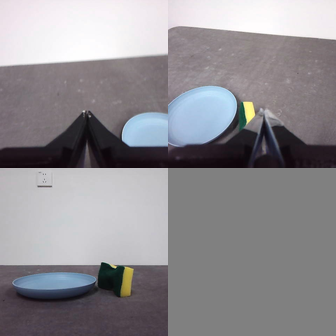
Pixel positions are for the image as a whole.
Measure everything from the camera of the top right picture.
Which is further off, the sponge at (x=246, y=112) or the surface at (x=203, y=49)? Format: JSON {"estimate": "surface at (x=203, y=49)"}
How far away from the viewer does the surface at (x=290, y=111) sit (inches)? Format: JSON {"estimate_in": 16.9}
In this picture, how far from the camera is the plate at (x=198, y=114) (inches)? Format: JSON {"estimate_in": 17.9}
Range to the surface at (x=313, y=37) (inches)? Format: JSON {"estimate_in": 28.9}
How far is the sponge at (x=246, y=112) from the surface at (x=290, y=111) (inches)? Format: JSON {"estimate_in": 5.3}
